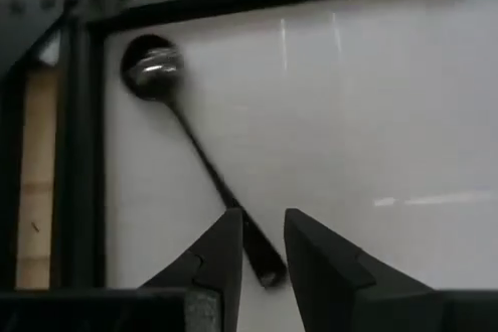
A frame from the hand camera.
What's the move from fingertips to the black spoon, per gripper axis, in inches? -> 2.5 left / 1.8 up / 4.5 forward
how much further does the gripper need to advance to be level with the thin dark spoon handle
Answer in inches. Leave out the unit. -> 1.9
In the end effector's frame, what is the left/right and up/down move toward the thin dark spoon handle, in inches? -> 0.3 right / 2.1 down
